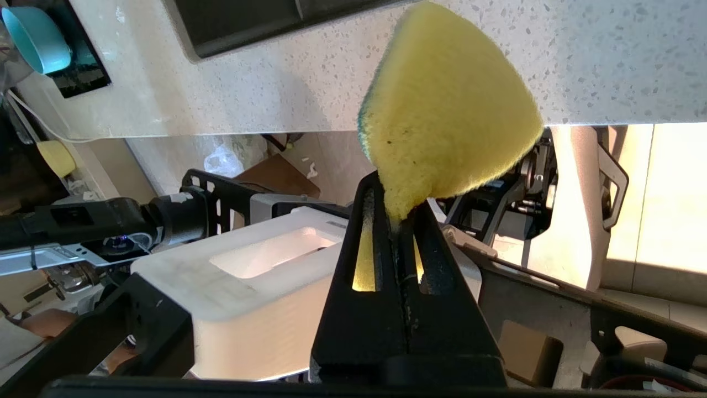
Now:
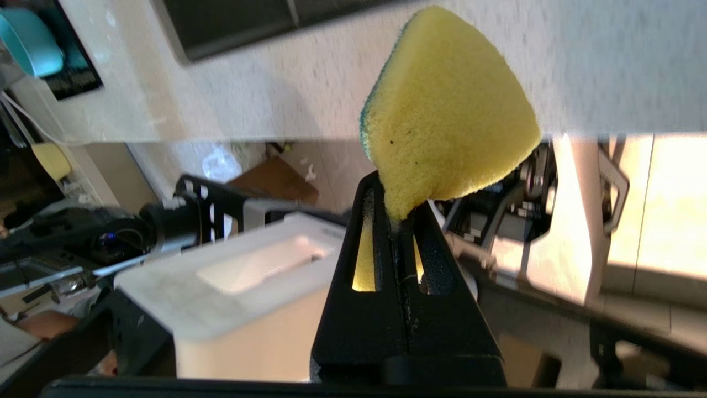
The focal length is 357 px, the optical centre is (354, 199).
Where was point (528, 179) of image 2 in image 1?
[529, 176]
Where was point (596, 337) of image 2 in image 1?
[596, 322]
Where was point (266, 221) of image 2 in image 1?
[273, 213]
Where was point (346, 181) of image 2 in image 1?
[347, 179]
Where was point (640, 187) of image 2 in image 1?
[640, 183]
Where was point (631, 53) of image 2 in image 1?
[630, 43]
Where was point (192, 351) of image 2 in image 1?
[210, 331]
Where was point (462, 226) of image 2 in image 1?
[463, 222]
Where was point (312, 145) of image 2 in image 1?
[313, 144]
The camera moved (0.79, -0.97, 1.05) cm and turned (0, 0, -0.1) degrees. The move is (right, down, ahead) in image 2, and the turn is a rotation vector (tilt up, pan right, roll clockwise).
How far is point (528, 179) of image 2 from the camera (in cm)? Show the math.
Same point in image 1: (529, 176)
Lens distortion: small
Corrected for the turn = (529, 176) rotated by (0, 0, 0.1) degrees = (529, 176)
Disparity in y = 176 - 179 = -3 px, too small to triangulate
Depth ≈ 97.8 cm
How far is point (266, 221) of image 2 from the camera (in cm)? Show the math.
Same point in image 1: (273, 213)
Lens distortion: small
Corrected for the turn = (273, 213) rotated by (0, 0, 0.1) degrees = (273, 213)
Disparity in y = 213 - 221 = -8 px, too small to triangulate
Depth ≈ 52.4 cm
